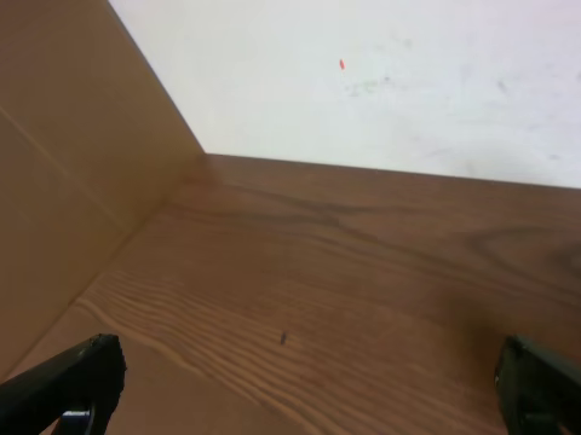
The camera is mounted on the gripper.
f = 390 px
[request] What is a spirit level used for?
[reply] It is used to check whether a surface is perfectly horizontal or vertical.
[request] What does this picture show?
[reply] It shows a close view of a mostly bare brown wood-grain surface beside a white surface and a brown panel, with black gripper tips at the lower corners.
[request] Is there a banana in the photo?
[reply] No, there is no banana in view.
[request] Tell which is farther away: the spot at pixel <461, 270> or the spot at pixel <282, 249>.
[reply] spot at pixel <282, 249>
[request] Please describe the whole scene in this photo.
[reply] A brown wood-grain surface fills much of the view, with a plain brown panel along the left side and a white surface with a few small marks across the top. Dark gripper fingers poke in at the two lower corners. Nothing seems to be held between them.
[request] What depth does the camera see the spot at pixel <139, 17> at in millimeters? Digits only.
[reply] 585
